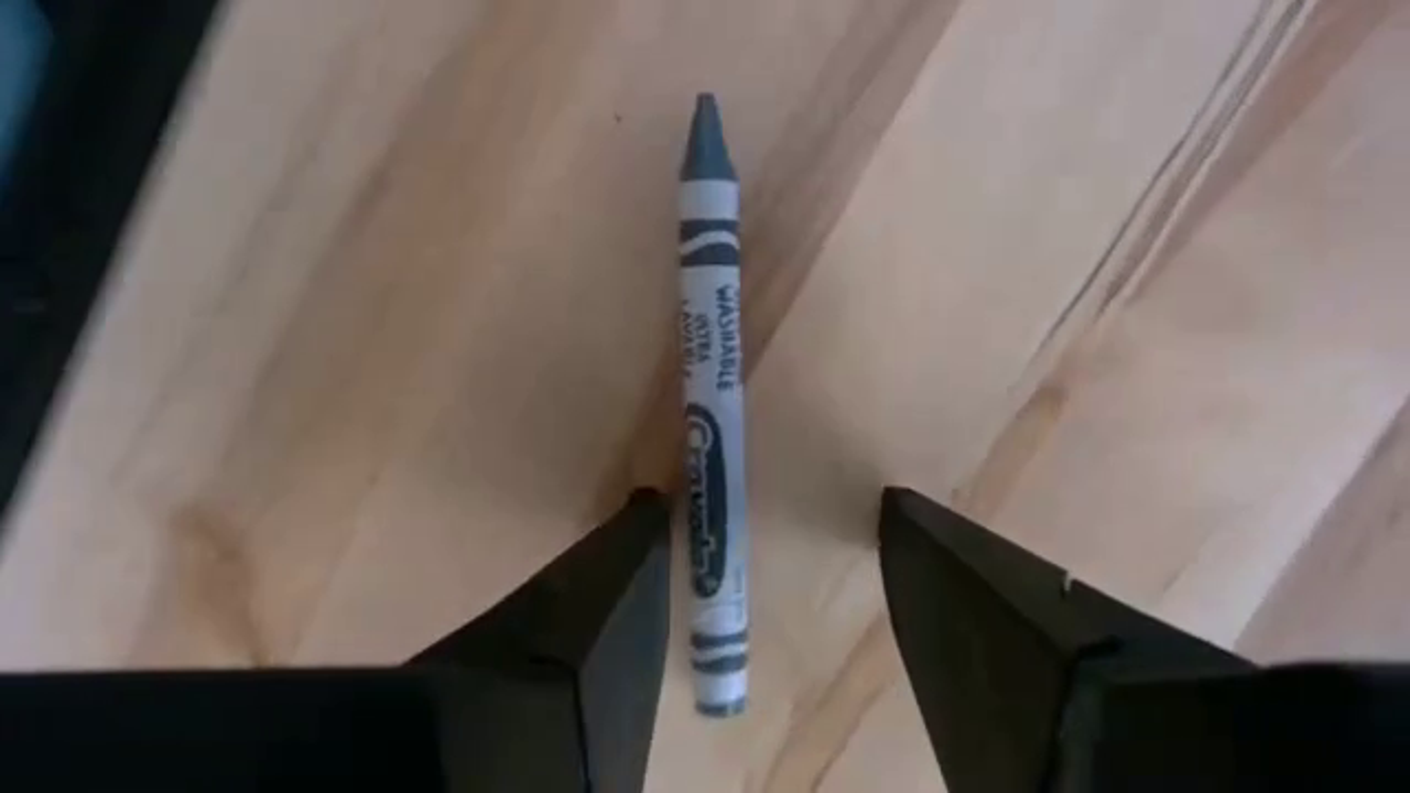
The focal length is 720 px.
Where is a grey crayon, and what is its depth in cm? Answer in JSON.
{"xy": [706, 397], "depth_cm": 10.2}
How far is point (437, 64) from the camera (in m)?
0.106
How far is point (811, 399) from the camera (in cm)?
11.1
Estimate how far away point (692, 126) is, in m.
0.105
